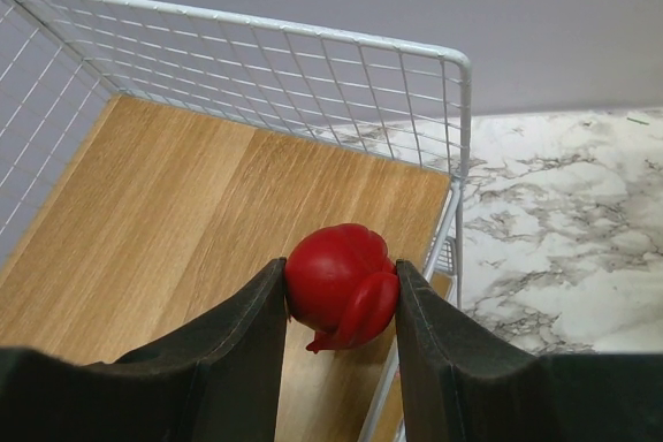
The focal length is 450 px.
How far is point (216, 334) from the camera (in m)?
0.09
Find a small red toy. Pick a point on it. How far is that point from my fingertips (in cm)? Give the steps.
Where the fingertips would meet: pixel (342, 269), depth: about 14.9 cm
Small red toy: pixel (342, 281), depth: about 12.4 cm
Forward = object depth - fingertip depth = 12.4 - 14.9 = -2.5 cm
Right of the fingertips: about 0.1 cm
Down from the fingertips: about 0.0 cm
Straight-line distance = sqrt(forward^2 + right^2 + down^2) = sqrt((-2.5)^2 + 0.1^2 + 0.0^2) = 2.5 cm
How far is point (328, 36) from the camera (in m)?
0.14
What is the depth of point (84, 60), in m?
0.23
